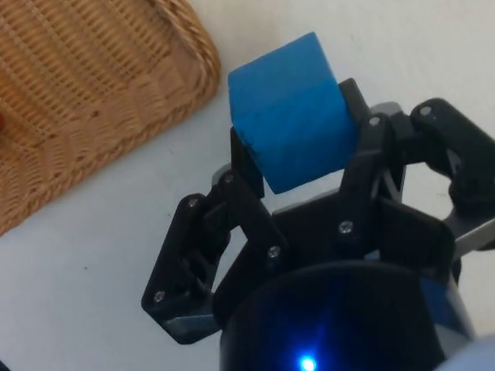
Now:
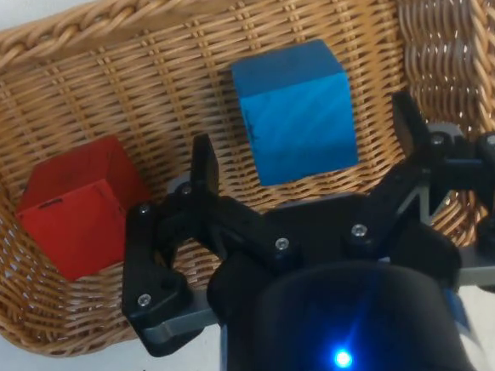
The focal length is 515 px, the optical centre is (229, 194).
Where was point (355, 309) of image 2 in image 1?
on the gripper
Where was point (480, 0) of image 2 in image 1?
out of view
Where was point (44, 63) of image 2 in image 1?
out of view
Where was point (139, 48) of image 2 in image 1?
out of view
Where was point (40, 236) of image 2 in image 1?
out of view
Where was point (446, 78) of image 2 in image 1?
out of view
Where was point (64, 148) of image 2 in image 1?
out of view
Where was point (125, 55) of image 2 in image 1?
out of view
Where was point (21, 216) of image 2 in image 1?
out of view
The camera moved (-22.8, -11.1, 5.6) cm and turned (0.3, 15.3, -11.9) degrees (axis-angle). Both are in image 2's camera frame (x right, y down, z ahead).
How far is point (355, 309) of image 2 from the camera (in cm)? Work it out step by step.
Match in image 1: it moves with the camera, so can't triangulate
Depth by eye ≈ 11.1 cm
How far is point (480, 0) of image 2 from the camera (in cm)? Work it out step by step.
Match in image 1: out of view, so can't triangulate
Depth by eye ≈ 22.0 cm
